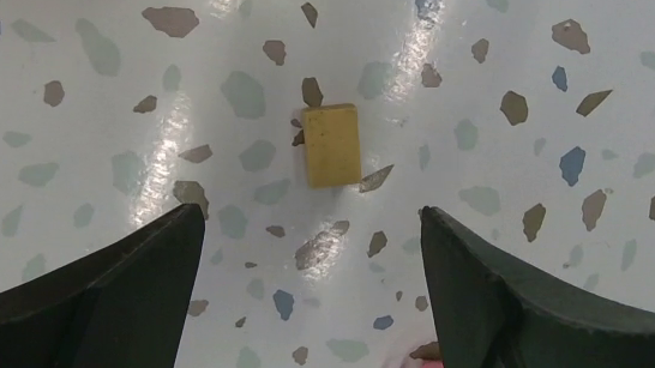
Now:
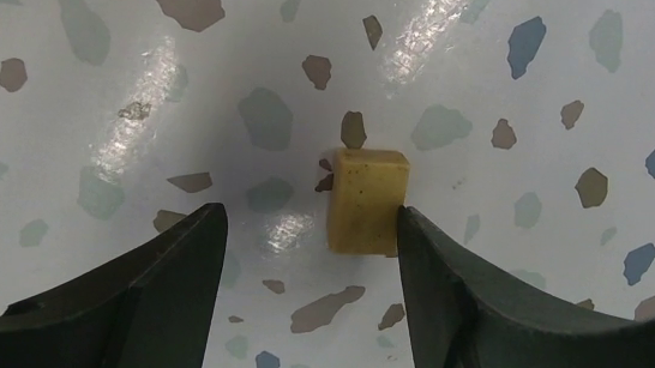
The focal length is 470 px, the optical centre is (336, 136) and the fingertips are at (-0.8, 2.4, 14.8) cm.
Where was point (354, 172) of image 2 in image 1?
[313, 119]
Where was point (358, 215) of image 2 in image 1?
[324, 154]
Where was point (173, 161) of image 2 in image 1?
[180, 139]
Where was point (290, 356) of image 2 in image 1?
[301, 291]
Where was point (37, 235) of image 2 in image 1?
[87, 217]
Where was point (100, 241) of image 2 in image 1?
[135, 215]
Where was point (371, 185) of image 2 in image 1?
[329, 129]
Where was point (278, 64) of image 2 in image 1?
[245, 51]
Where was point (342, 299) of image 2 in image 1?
[333, 234]
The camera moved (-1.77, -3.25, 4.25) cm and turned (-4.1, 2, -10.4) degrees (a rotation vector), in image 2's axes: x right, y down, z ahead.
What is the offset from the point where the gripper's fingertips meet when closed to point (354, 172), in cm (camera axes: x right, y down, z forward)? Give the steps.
In image 1: (313, 119)
Lens distortion: small
Without the rotation = (313, 119) rotated by (4.1, -2, 10.4) degrees = (303, 80)
Shift in y = 80 - 172 = -92 px
Pixels from centre = 80 - 136 = -56 px
Depth = (focal length × move down - pixels from centre × move ahead) / shift = (470 × (-3.25) - (-56) × 4.25) / (-92) = (-1527.5 - (-238)) / (-92) = -1289.5 / (-92) = 14.0 cm
Right of the camera = (x - centre x) × depth / focal length = (354 - 336) × 14.0 / 470 = 0.5 cm
Down from the camera = (y - centre y) × depth / focal length = (172 - 136) × 14.0 / 470 = 1.1 cm
From the fingertips = (right, down, depth) - fingertips = (0.5, 1.1, 14.0) - (-0.8, 2.4, 14.8) = (1.3, -1.3, -0.8) cm
Would the fingertips close on that exact spot? maybe
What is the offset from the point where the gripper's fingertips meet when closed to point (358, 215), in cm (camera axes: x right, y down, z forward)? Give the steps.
In image 1: (324, 154)
Lens distortion: small
Without the rotation = (324, 154) rotated by (4.1, -2, 10.4) degrees = (308, 117)
Shift in y = 117 - 215 = -98 px
Pixels from centre = 117 - 136 = -19 px
Depth = (focal length × move down - pixels from centre × move ahead) / shift = (470 × (-3.25) - (-19) × 4.25) / (-98) = (-1527.5 - (-80.75)) / (-98) = -1446.75 / (-98) = 14.8 cm
Right of the camera = (x - centre x) × depth / focal length = (358 - 336) × 14.8 / 470 = 0.7 cm
Down from the camera = (y - centre y) × depth / focal length = (215 - 136) × 14.8 / 470 = 2.5 cm
From the fingertips = (right, down, depth) - fingertips = (0.7, 2.5, 14.8) - (-0.8, 2.4, 14.8) = (1.5, 0.1, 0.0) cm
Would the fingertips close on that exact spot? yes
